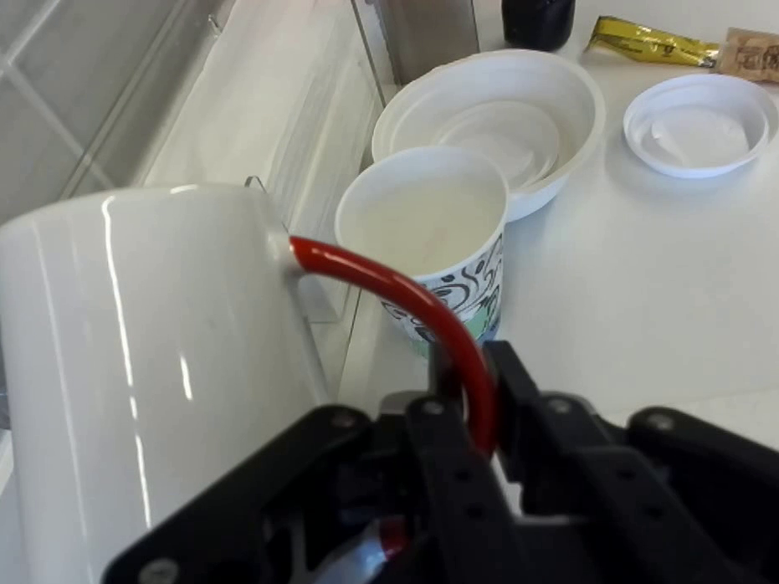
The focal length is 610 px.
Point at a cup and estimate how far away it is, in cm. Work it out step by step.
Pixel: (423, 206)
Endpoints: (366, 169), (502, 263)
Span in pixels = sqrt((502 - 366)^2 + (263 - 169)^2) = 165 px
True span ≈ 9.0 cm
Depth = focal length * true span / span in pixels = 610 * 9.0 / 165 = 33.3 cm
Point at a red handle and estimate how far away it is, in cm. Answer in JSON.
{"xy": [326, 260], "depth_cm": 15.2}
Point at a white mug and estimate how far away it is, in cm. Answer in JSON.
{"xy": [163, 371], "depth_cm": 13.5}
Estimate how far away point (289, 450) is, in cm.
11.2
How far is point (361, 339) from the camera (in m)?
0.414
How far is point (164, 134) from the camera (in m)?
0.424
